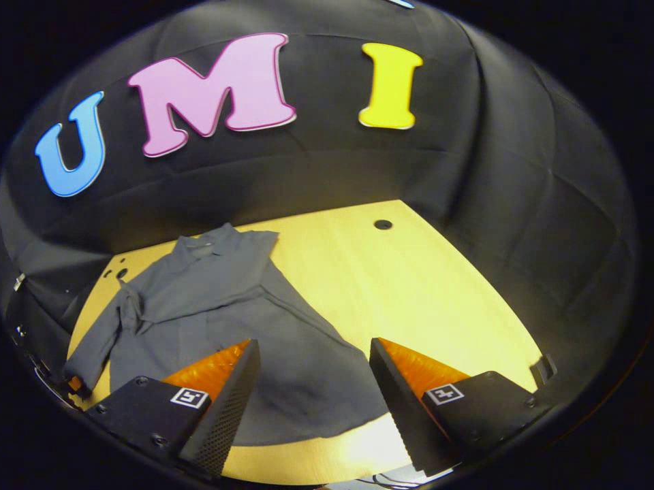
### Who is nearer to the camera, the yellow wooden table at (416, 286) or the spot at (463, 353)? Answer in a sentence.
Comparing the yellow wooden table at (416, 286) and the spot at (463, 353), the smaller distance from the camera belongs to the spot at (463, 353).

### How far does the camera sit from the spot at (445, 385)? Answer in a sentence.
From the viewpoint of this photo, the spot at (445, 385) is 66 millimeters away.

### Give me the range from the camera to the spot at (478, 158). Answer in a sentence.
The picture puts the spot at (478, 158) at a depth of 534 millimeters.

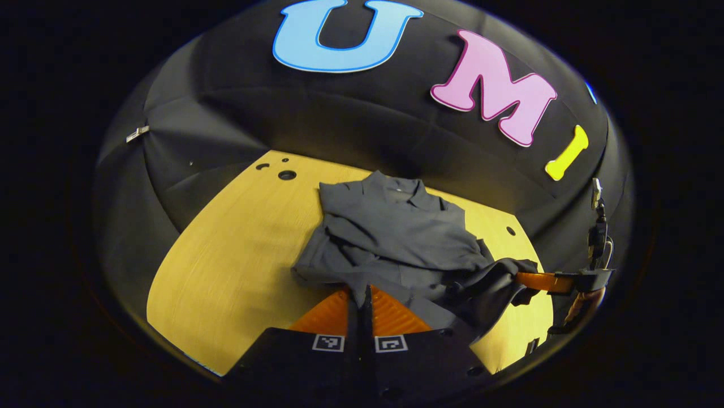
### Who is nearer to the camera, the spot at (357, 300) or the dark grey collared shirt at (396, 238)? Answer in a sentence.
Comparing the spot at (357, 300) and the dark grey collared shirt at (396, 238), the smaller distance from the camera belongs to the spot at (357, 300).

### How far does the camera sit from the wooden table at (226, 272)? Answer in a sentence.
From the viewpoint of this photo, the wooden table at (226, 272) is 240 millimeters away.

### Give me the range from the camera to the spot at (317, 147). Answer in a sentence.
The picture puts the spot at (317, 147) at a depth of 513 millimeters.

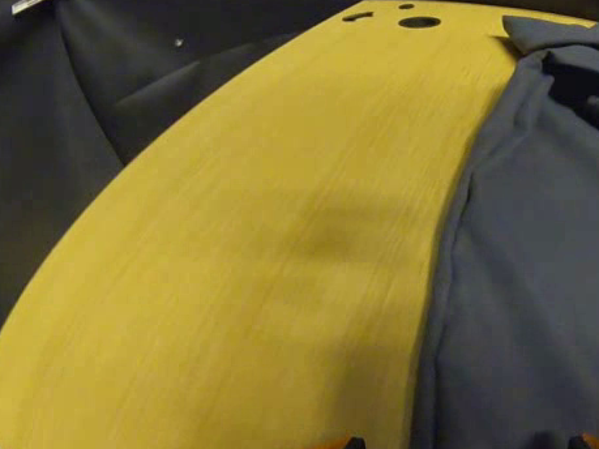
### Who is nearer to the camera, the spot at (315, 304) or the wooden worktop at (236, 265)? Answer in a sentence.
Comparing the spot at (315, 304) and the wooden worktop at (236, 265), the smaller distance from the camera belongs to the spot at (315, 304).

### How far does the camera sit from the spot at (550, 311)? Answer in a sentence.
From the viewpoint of this photo, the spot at (550, 311) is 162 millimeters away.

### Give me the range from the camera to the spot at (138, 219). Answer in a sentence.
The picture puts the spot at (138, 219) at a depth of 298 millimeters.

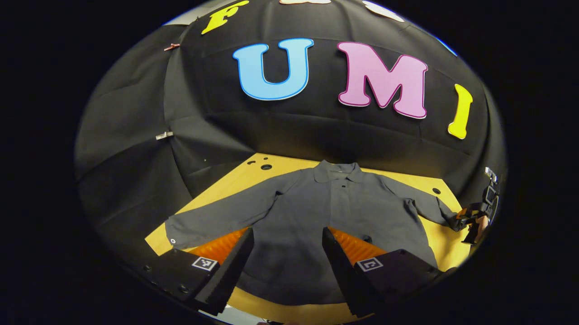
### Who is nearer to the camera, the spot at (231, 160) or the grey collared shirt at (316, 216)? Answer in a sentence.
Comparing the spot at (231, 160) and the grey collared shirt at (316, 216), the smaller distance from the camera belongs to the grey collared shirt at (316, 216).

### How far does the camera sit from the spot at (344, 62)? Answer in a sentence.
From the viewpoint of this photo, the spot at (344, 62) is 348 millimeters away.

### Give me the range from the camera to the spot at (332, 96). Answer in a sentence.
The picture puts the spot at (332, 96) at a depth of 453 millimeters.

